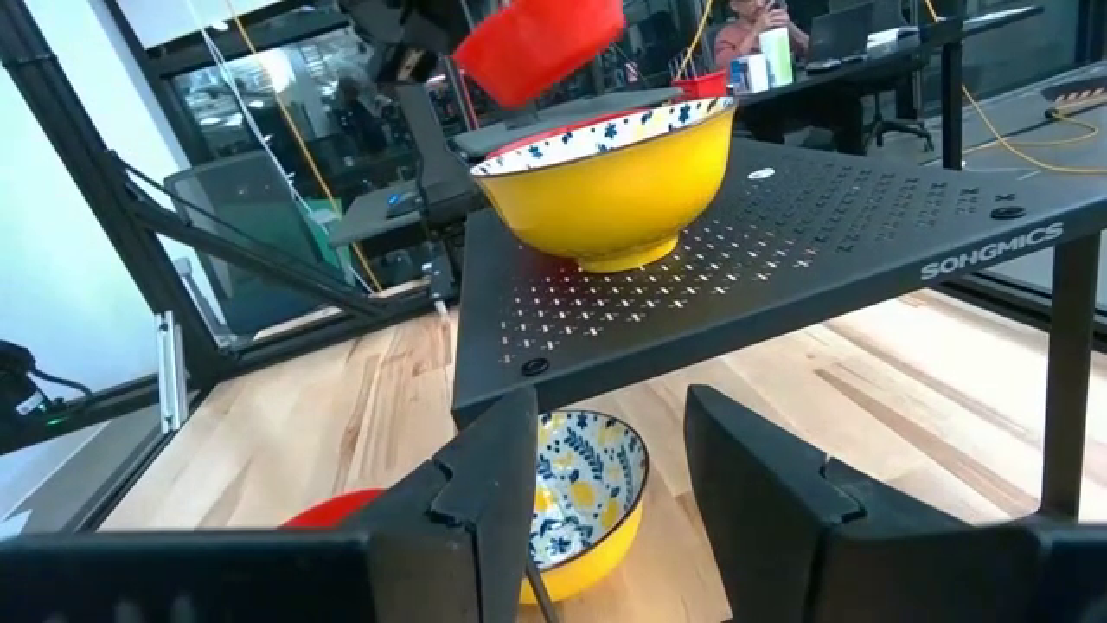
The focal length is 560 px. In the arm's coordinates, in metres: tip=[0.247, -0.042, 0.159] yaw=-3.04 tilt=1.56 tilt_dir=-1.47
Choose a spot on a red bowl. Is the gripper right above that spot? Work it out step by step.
Red bowl: pixel (543, 35)
Going straight down, the gripper lands: below the picture
Error right in the picture ≈ 0.007 m
Error up in the picture ≈ 0.288 m
Picture right, in the arm's axes = (cos(yaw), sin(yaw)) = (cos(-3.04), sin(-3.04)) = (-0.995, -0.101)
Picture up, in the arm's axes = (-sin(yaw), cos(yaw)) = (0.101, -0.995)
Move = error right × picture right + error up × picture up = 0.007 × (-0.995, -0.101) + 0.288 × (0.101, -0.995) = (0.022, -0.287) m
Target = tip + move = (0.247, -0.042) + (0.022, -0.287) = (0.269, -0.329) m
Length of the move = √(0.022² + (-0.287)²) = 0.288 m
Lined up (within 0.02 m)? 0.288 ≥ 0.02, so no
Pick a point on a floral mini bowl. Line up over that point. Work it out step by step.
Floral mini bowl: pixel (594, 459)
Going straight down, the gripper lands: below the picture
Error right in the picture ≈ -0.030 m
Error up in the picture ≈ 0.182 m
Picture right, in the arm's axes = (cos(yaw), sin(yaw)) = (cos(-3.04), sin(-3.04)) = (-0.995, -0.101)
Picture up, in the arm's axes = (-sin(yaw), cos(yaw)) = (0.101, -0.995)
Move = error right × picture right + error up × picture up = -0.030 × (-0.995, -0.101) + 0.182 × (0.101, -0.995) = (0.048, -0.178) m
Target = tip + move = (0.247, -0.042) + (0.048, -0.178) = (0.295, -0.220) m
Length of the move = √(0.048² + (-0.178)²) = 0.184 m
Lined up before moving (within 0.02 m)? 0.184 ≥ 0.02, so no
